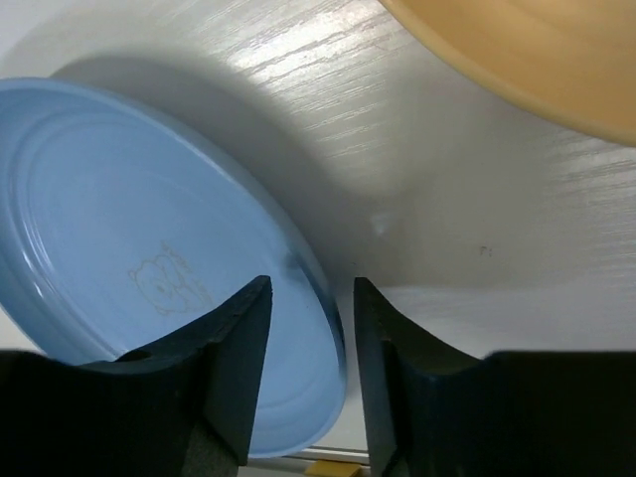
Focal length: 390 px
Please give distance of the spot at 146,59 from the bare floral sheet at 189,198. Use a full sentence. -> I'd need a view that shows the bare floral sheet, and this one doesn't.
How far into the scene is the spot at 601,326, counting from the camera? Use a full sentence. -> In this image, the depth of the spot at 601,326 is roughly 5.0 inches.
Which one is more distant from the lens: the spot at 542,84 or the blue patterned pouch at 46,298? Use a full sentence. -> I don't see a blue patterned pouch.
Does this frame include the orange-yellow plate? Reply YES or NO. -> YES
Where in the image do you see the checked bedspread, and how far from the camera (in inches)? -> I don't see the checked bedspread anywhere in the frame.
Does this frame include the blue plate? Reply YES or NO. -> YES
